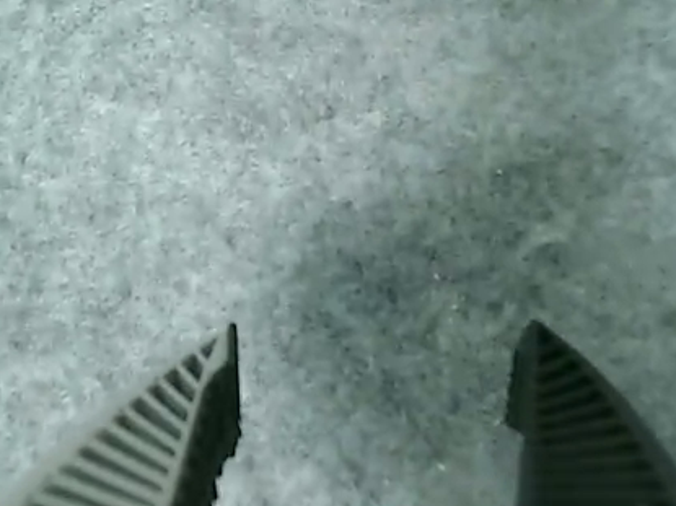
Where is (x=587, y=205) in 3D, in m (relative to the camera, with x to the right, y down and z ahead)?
(0.046, -0.009, 0.139)

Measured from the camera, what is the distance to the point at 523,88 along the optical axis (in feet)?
0.452

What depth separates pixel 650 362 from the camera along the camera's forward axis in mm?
141

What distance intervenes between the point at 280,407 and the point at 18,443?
53mm

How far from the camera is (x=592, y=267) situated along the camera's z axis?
0.459 ft

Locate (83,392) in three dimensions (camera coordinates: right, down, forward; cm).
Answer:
(-5.0, 2.7, 14.5)

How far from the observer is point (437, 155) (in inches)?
5.48

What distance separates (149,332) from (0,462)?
4.0 centimetres

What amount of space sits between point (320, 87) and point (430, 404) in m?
0.064

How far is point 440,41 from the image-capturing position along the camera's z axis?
13.8 centimetres

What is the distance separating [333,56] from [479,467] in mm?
82

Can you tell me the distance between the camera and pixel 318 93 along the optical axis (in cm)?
13.9

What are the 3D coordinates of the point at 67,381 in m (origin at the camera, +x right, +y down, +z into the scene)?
(-0.053, 0.025, 0.145)

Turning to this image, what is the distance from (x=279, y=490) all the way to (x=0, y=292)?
0.067 metres

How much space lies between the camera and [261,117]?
140mm

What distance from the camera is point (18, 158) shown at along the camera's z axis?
0.143m

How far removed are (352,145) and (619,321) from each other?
5.9cm

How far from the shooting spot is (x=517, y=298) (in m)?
0.141
